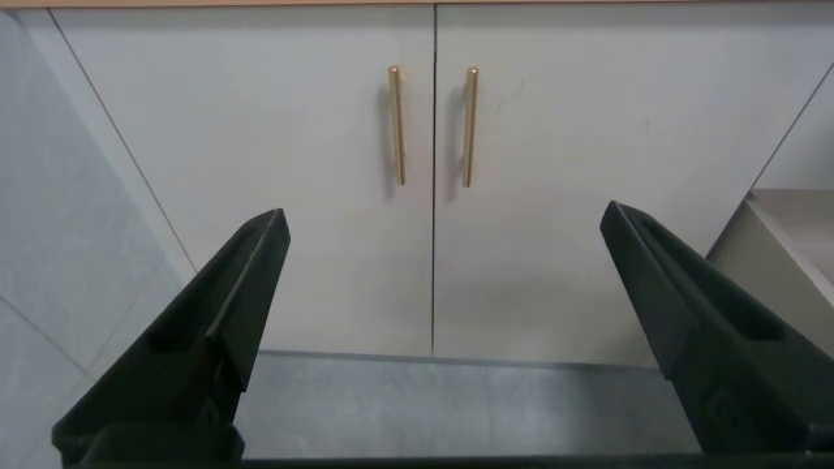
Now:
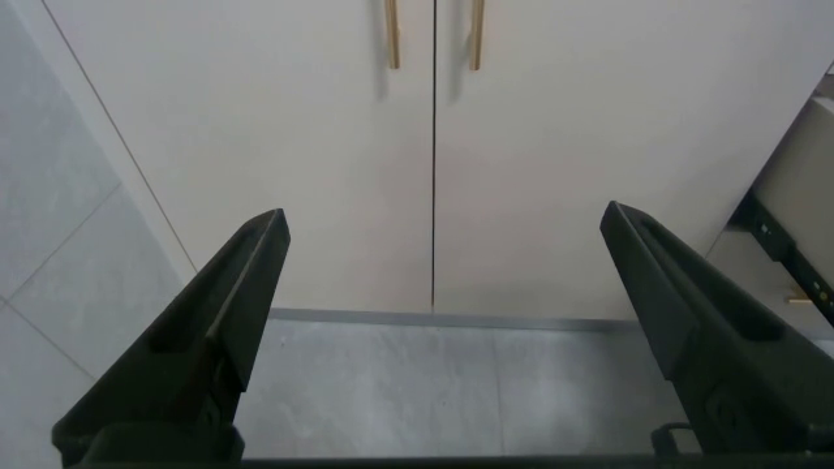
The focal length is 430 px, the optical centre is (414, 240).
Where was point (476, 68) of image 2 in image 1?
[467, 185]
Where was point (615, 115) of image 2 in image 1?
[586, 213]
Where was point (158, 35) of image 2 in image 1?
[204, 151]
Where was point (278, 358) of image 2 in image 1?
[294, 394]
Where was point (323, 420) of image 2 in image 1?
[336, 451]
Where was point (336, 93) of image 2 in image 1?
[352, 194]
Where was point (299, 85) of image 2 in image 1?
[320, 188]
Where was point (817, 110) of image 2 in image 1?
[753, 212]
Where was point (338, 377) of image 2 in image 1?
[348, 411]
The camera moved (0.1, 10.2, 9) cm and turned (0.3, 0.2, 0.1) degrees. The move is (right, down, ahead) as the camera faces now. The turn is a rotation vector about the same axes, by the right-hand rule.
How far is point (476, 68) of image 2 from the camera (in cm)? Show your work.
In image 1: (467, 185)
Lens distortion: small
With the camera's turn undone = (467, 185) rotated by (-0.3, -0.2, -0.1) degrees = (465, 187)
Disparity in y = 187 - 68 = 119 px
Pixels from centre = 187 - 240 = -53 px
Depth = (focal length * move down - pixels from centre * move ahead) / disparity = (430 * 10.2 - (-53) * 9) / 119 = (4386 - (-477)) / 119 = 4863 / 119 = 40.9 cm
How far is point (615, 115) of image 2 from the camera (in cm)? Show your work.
In image 1: (586, 213)
Lens distortion: small
With the camera's turn undone = (586, 213) rotated by (-0.3, -0.2, -0.1) degrees = (584, 215)
Disparity in y = 215 - 115 = 100 px
Pixels from centre = 215 - 240 = -25 px
Depth = (focal length * move down - pixels from centre * move ahead) / disparity = (430 * 10.2 - (-25) * 9) / 100 = (4386 - (-225)) / 100 = 4611 / 100 = 46.1 cm
